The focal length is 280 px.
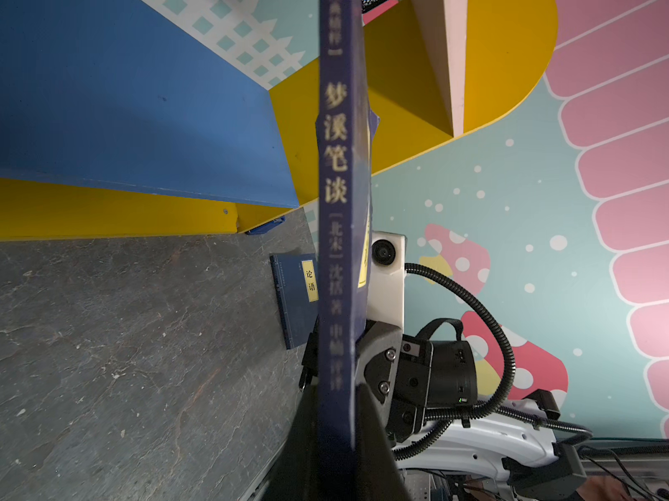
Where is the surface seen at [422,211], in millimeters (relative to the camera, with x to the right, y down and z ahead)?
(223, -93, 704)

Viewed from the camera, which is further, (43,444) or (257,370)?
(257,370)

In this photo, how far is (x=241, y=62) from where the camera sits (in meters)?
0.669

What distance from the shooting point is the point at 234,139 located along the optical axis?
36.3 centimetres

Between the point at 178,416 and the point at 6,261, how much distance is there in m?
0.232

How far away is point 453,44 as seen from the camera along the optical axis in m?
0.177

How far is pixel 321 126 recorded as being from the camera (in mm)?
60

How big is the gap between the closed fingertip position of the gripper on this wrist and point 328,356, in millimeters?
40

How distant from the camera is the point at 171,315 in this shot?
0.376 metres

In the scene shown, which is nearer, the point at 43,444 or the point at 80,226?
the point at 43,444

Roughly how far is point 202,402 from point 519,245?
66.9 centimetres

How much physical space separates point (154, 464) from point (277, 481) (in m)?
0.363

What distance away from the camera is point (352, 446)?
0.220ft

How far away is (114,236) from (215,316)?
0.170 m

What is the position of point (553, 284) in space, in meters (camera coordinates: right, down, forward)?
(0.472, 0.067, 0.605)

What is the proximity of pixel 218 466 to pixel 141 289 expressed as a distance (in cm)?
24.1

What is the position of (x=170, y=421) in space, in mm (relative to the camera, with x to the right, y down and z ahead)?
(-197, 191, 341)

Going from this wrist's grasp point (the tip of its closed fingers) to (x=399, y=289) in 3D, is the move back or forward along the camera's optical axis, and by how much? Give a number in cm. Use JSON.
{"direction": "forward", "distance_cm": 13.6}

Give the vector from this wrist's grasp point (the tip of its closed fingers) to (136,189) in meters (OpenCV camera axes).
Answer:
(-0.170, -0.097, 0.142)

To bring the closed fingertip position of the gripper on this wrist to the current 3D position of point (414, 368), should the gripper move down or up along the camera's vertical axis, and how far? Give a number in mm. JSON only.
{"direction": "down", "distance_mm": 39}

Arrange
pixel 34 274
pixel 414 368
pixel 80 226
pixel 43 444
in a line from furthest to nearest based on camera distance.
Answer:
pixel 80 226 > pixel 34 274 > pixel 43 444 > pixel 414 368

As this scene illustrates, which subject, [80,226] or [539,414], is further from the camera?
[539,414]

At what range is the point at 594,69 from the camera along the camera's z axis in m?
0.547

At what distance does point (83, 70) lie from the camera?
0.216m

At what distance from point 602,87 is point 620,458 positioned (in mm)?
696

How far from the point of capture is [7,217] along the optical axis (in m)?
0.256

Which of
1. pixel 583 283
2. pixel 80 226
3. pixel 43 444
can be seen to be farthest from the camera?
pixel 583 283
